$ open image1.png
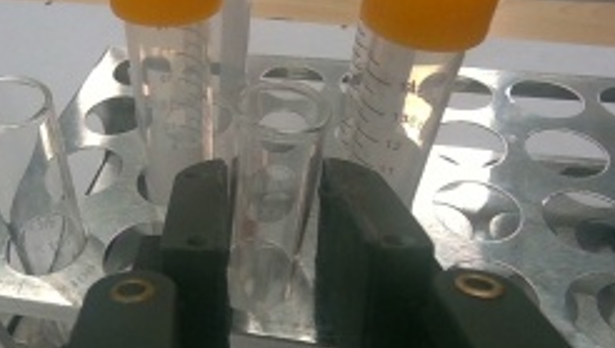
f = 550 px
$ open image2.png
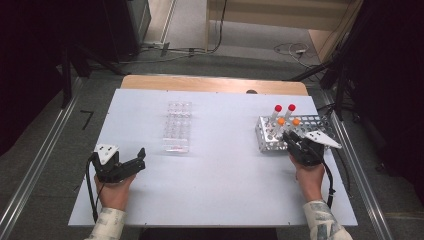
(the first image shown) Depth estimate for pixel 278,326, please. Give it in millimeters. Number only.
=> 91
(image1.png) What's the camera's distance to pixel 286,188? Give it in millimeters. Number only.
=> 88
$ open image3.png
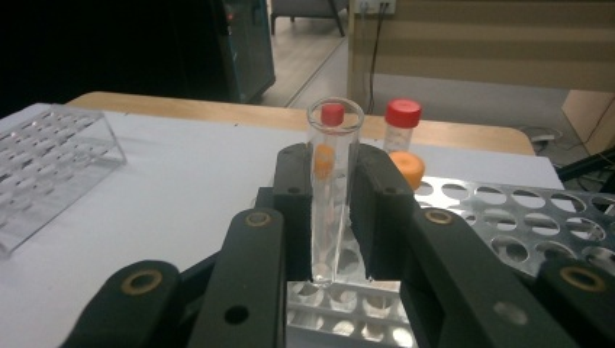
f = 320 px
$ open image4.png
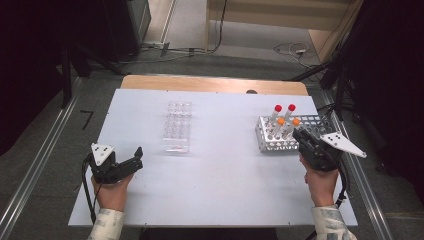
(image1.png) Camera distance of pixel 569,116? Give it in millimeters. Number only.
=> 156
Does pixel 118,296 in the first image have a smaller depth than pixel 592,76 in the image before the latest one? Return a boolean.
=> True
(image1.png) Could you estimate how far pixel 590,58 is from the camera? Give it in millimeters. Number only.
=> 320
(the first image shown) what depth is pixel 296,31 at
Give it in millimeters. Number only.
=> 337
